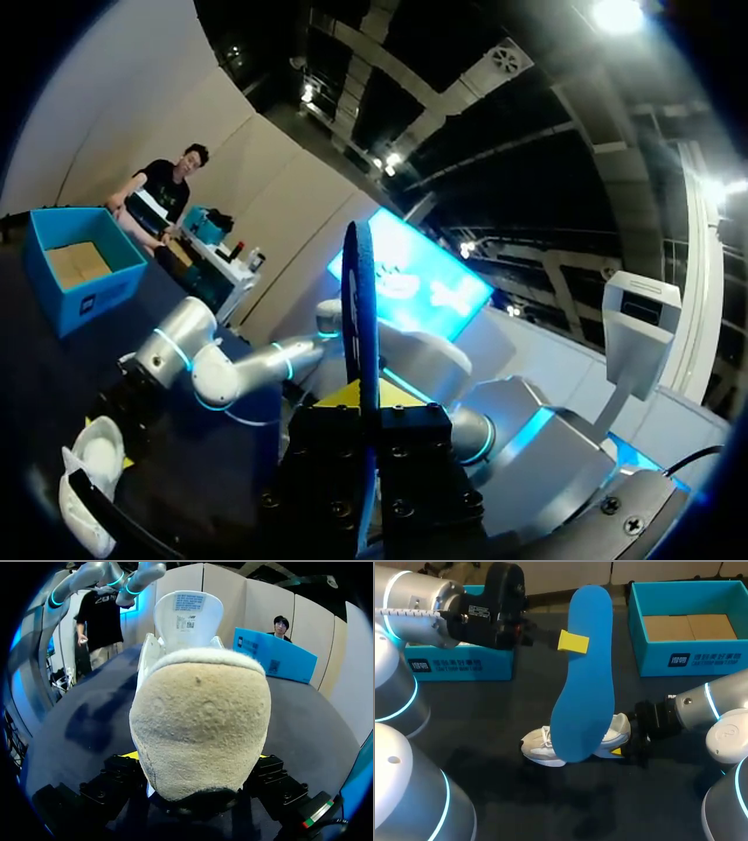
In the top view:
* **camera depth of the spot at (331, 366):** 87.5 in.
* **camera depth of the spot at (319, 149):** 210.6 in.
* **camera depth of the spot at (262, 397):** 29.2 in.
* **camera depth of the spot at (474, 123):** 113.4 in.
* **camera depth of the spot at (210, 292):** 63.1 in.
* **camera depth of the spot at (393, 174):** 212.5 in.
